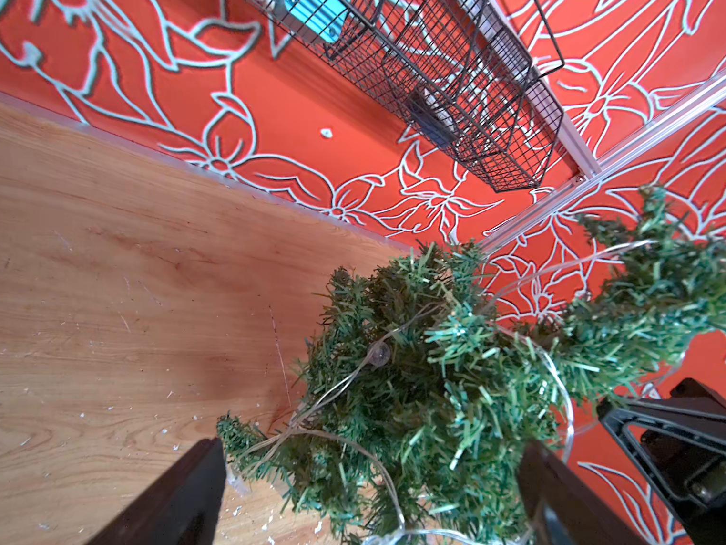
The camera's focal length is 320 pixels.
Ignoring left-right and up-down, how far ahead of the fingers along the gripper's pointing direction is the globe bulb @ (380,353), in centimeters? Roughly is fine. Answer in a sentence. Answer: In the gripper's forward direction, the gap from the tips to the globe bulb @ (380,353) measures 10 cm.
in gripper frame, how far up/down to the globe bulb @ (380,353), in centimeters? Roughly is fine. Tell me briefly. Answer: The gripper should go 5 cm down.
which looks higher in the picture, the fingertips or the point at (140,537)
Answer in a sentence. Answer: The fingertips are higher in the picture.
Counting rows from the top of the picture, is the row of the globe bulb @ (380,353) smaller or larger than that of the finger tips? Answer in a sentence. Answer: The row number is smaller for the globe bulb @ (380,353).
